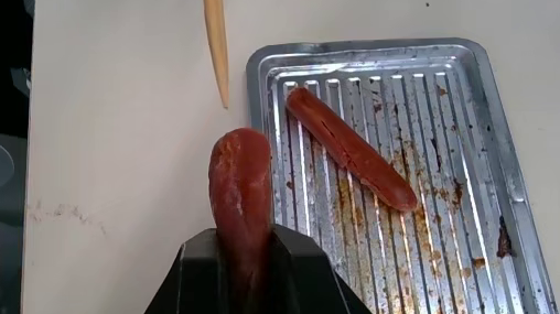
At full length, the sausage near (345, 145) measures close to 0.09 metres.
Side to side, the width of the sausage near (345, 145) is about 0.02 metres.
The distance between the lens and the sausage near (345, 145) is 0.24 metres.
